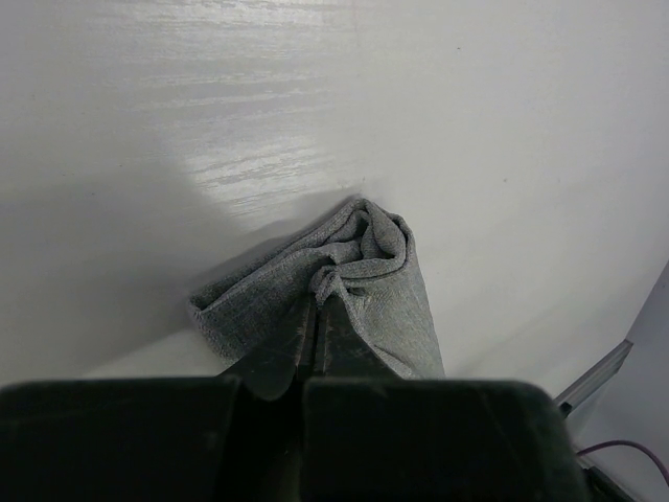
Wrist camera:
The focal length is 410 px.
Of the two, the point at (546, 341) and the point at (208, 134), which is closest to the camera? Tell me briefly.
Closer: the point at (208, 134)
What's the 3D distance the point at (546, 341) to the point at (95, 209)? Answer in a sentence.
They're about 405 millimeters apart.
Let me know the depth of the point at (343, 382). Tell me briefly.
Looks like 34 millimeters.
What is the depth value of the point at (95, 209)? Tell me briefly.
Estimated at 102 millimeters.
